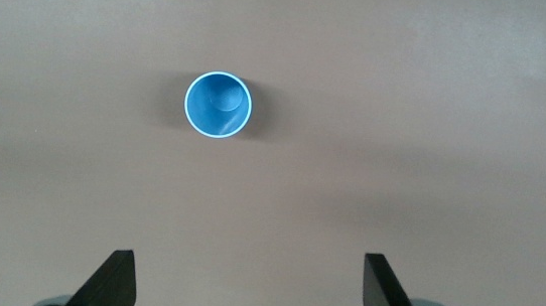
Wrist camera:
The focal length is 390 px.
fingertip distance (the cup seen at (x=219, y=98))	16.3 in
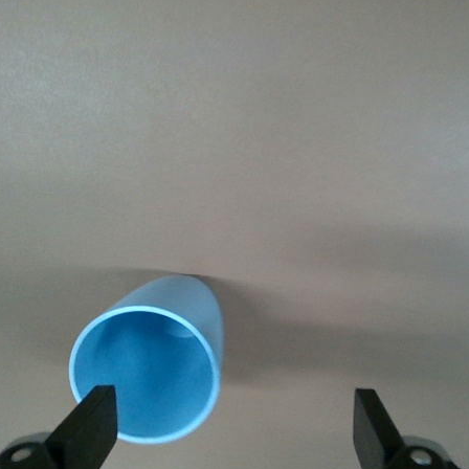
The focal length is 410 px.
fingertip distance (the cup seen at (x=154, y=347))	6.0 in
